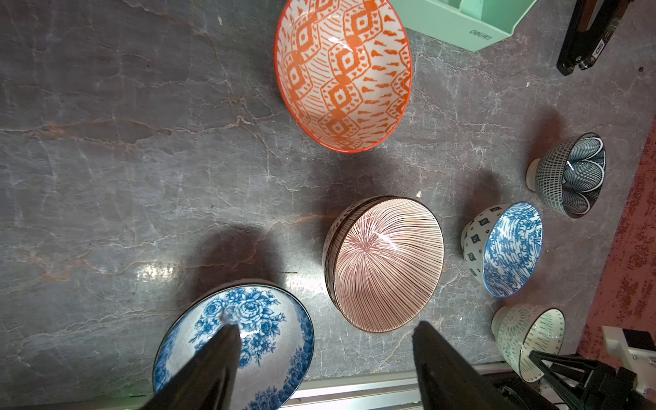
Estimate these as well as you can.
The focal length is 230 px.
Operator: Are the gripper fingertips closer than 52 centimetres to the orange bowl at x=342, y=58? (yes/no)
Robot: yes
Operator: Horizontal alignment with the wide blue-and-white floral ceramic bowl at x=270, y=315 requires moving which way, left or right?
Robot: left
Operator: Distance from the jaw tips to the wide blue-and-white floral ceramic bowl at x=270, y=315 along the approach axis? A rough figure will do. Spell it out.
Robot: nine centimetres
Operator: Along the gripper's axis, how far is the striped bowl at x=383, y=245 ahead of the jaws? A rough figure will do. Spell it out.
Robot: fourteen centimetres
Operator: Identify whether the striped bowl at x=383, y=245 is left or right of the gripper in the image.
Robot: right
